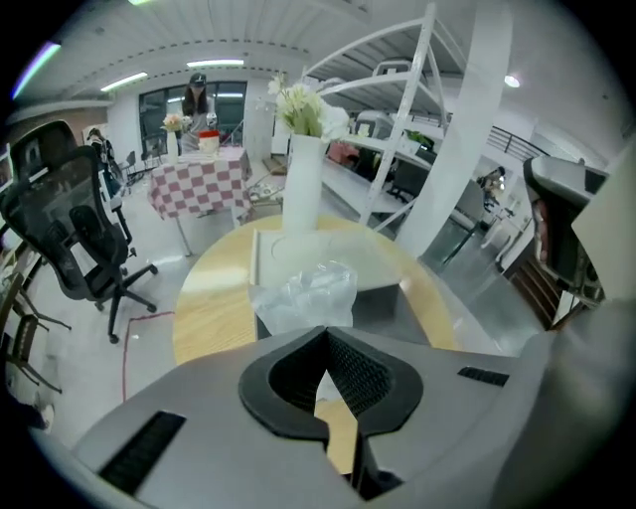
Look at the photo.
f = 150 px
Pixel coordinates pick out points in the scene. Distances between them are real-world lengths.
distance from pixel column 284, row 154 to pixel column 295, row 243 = 5.23 m
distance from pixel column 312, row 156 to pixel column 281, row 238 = 0.17 m
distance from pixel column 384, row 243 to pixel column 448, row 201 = 0.89 m
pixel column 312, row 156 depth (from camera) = 0.26 m
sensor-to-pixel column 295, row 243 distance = 0.27 m
